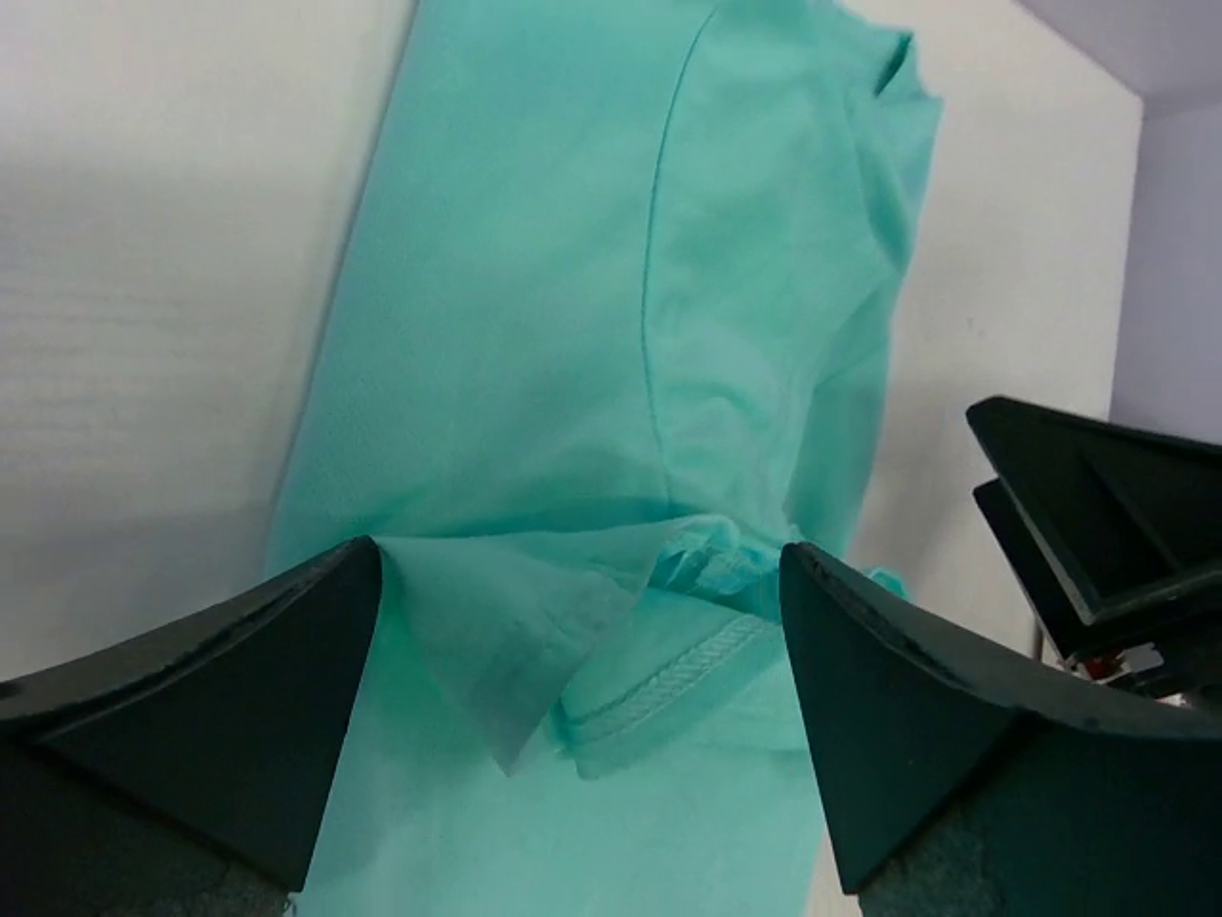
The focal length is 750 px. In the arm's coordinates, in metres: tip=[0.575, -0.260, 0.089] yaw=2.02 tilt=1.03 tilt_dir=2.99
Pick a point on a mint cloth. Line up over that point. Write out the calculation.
Mint cloth: pixel (600, 377)
Where the gripper would land: (486, 530)
Error right in the image ≈ 0.044 m
Error up in the image ≈ 0.036 m
Image right, in the arm's axes = (cos(yaw), sin(yaw)) = (cos(2.02), sin(2.02)) = (-0.434, 0.901)
Image up, in the arm's axes = (-sin(yaw), cos(yaw)) = (-0.901, -0.434)
Move = error right · image right + error up · image up = 0.044 · (-0.434, 0.901) + 0.036 · (-0.901, -0.434) = (-0.052, 0.024) m
Goal = tip + move = (0.575, -0.260) + (-0.052, 0.024) = (0.523, -0.236) m
Length of the move = √((-0.052)² + 0.024²) = 0.057 m
Lined up before the move (within 0.02 m)? 0.057 ≥ 0.02, so no
